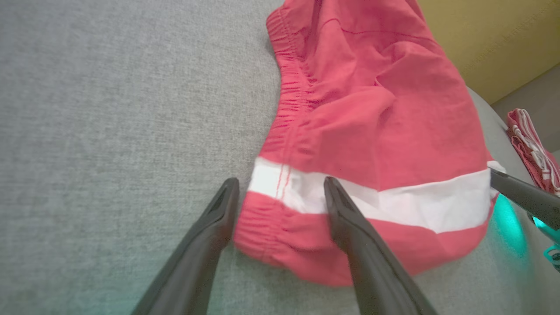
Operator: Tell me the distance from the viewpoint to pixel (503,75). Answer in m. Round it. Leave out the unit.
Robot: 0.62
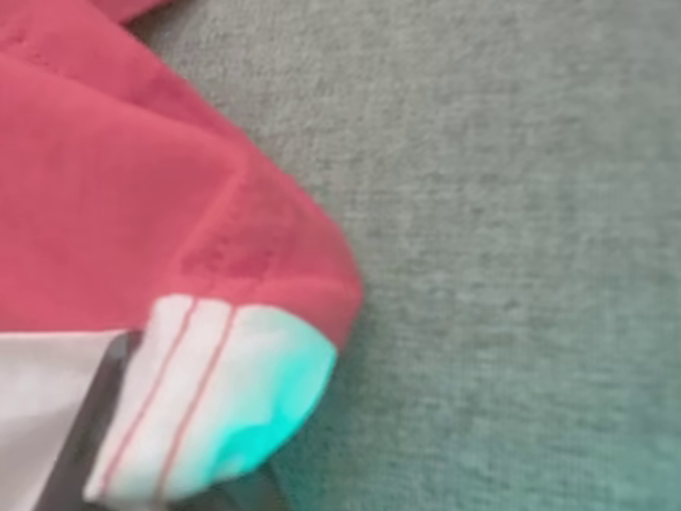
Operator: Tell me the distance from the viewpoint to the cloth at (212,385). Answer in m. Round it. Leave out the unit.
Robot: 0.08
